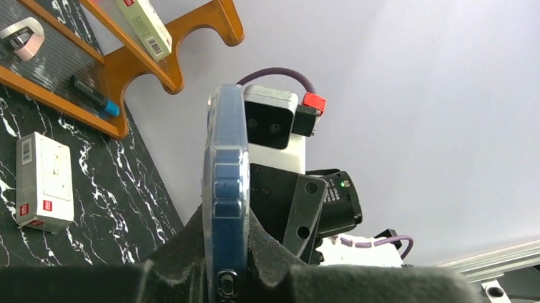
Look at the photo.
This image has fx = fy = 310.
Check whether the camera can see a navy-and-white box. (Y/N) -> N.
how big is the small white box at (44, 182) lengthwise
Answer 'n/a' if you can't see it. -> 11.9 cm.
